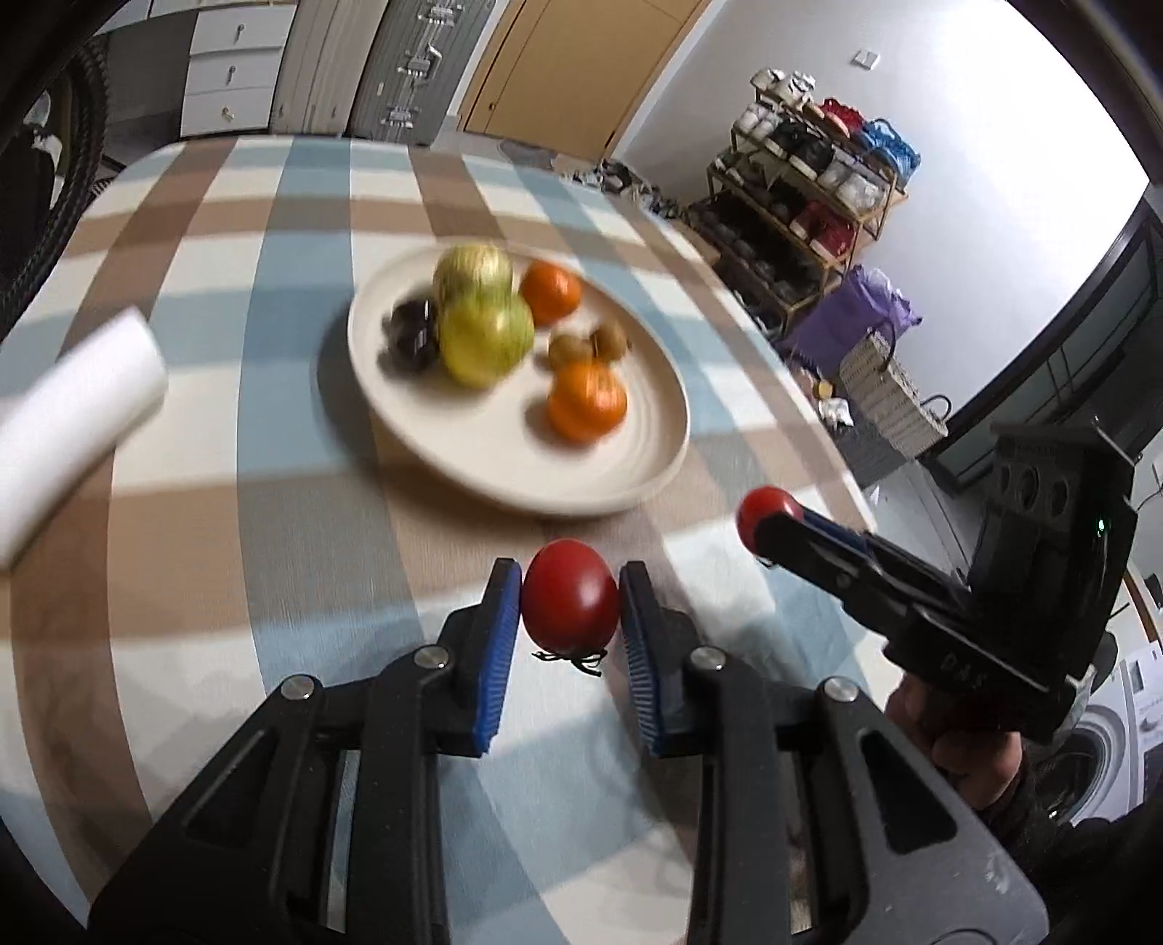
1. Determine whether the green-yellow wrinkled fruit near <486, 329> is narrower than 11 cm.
yes
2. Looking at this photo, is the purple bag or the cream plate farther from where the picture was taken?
That would be the purple bag.
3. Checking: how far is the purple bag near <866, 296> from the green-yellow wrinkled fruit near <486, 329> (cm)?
Around 176.3 cm, point to point.
